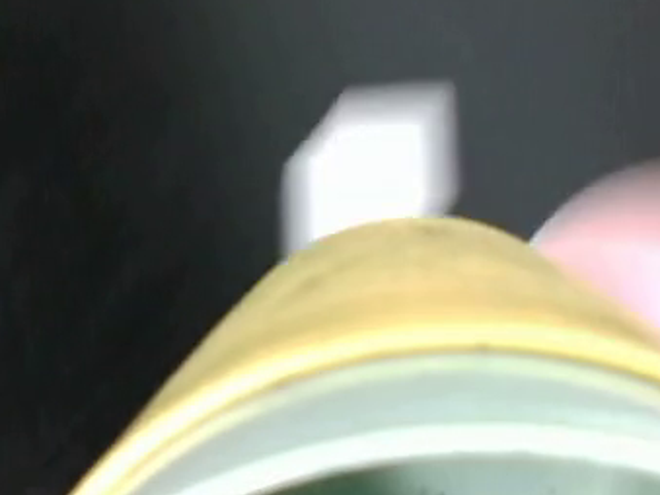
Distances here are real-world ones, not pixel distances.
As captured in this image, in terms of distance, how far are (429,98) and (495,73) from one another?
2.6 cm

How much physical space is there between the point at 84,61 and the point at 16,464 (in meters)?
0.133

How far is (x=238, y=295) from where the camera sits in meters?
0.377

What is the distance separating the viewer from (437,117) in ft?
1.315

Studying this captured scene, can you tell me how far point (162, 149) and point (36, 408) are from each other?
9.3 cm

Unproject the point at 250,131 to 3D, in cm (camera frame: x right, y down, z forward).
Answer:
(-2.7, -3.9, 39.3)

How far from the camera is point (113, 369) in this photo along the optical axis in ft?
1.197

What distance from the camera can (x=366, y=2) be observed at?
16.18 inches

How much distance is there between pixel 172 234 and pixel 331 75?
0.079m

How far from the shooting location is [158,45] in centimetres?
39.6

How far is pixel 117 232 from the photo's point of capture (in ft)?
1.235

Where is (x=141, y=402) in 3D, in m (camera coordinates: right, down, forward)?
(-0.059, 0.048, 0.363)

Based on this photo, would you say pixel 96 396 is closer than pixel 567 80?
Yes

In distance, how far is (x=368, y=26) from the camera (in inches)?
16.10

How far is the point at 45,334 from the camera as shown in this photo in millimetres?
364

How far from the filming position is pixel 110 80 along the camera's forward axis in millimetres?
390

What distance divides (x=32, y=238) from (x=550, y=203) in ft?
0.561

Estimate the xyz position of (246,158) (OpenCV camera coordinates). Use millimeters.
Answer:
(-28, -30, 390)

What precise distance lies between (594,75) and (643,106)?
0.065ft
